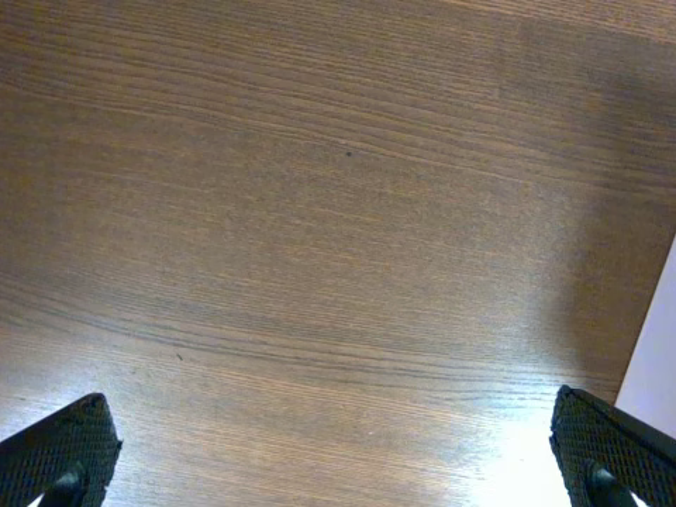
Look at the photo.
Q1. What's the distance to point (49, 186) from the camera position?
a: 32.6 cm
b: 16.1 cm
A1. a

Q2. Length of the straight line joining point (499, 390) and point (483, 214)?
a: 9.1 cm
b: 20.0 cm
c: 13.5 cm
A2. c

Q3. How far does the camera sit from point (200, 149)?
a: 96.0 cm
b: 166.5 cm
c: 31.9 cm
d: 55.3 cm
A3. c

